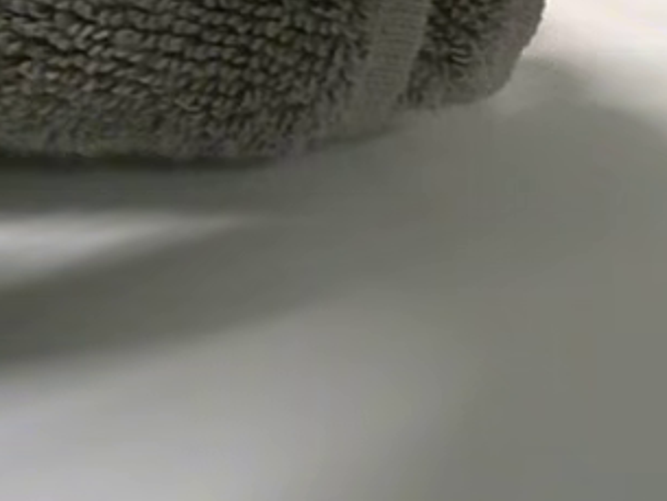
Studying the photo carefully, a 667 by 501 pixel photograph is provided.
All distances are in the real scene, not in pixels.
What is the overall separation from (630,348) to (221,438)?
0.294 feet

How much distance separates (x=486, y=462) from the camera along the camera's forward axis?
16.8 cm

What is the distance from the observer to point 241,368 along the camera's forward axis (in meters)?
0.182

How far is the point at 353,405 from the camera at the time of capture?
0.577ft

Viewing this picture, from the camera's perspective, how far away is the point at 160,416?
17.1 cm

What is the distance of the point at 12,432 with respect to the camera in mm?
167

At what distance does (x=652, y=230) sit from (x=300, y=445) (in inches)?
4.41

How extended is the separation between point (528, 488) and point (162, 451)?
0.222 feet

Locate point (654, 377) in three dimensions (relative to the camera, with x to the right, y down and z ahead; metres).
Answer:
(0.067, 0.026, 0.185)

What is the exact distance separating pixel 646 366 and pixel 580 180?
6.8cm

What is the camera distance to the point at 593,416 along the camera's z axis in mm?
177

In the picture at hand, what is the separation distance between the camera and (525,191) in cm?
23.4

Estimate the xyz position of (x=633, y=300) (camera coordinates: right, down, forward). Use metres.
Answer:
(0.069, 0.011, 0.203)

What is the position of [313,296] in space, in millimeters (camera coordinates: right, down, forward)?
(-5, 10, 198)

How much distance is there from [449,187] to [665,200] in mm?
58

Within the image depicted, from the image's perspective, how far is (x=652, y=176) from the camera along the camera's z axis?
242 mm

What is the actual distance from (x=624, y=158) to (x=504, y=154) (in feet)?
0.114

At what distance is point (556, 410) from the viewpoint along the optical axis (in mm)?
178
